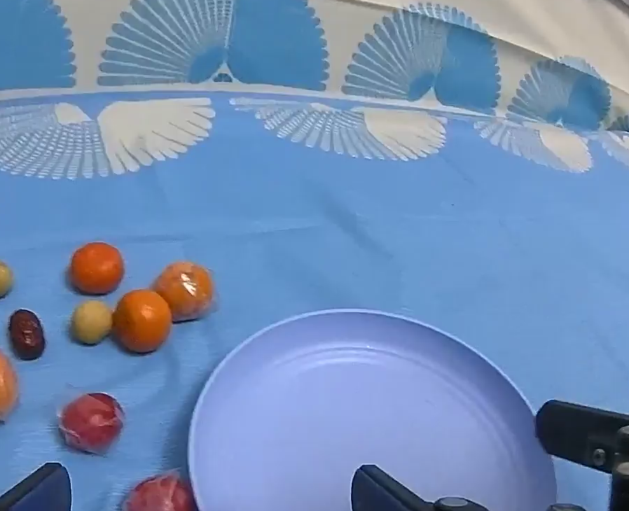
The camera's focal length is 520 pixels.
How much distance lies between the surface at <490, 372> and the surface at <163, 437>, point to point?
20.0 cm.

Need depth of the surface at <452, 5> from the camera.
66.9 cm.

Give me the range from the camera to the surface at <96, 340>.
29.5 cm.

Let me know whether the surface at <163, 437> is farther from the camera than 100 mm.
Yes.

